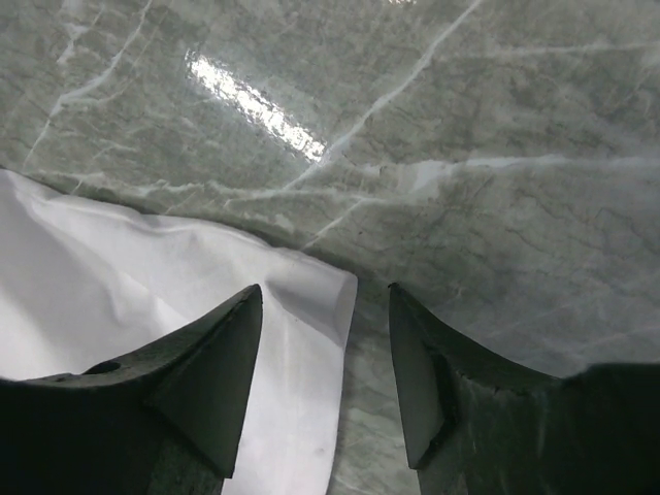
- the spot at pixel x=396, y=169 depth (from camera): 13.1 cm
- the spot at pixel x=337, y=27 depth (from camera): 12.0 cm
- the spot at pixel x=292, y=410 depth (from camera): 19.2 cm
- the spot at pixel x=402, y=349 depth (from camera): 11.1 cm
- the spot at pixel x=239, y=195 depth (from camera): 15.4 cm
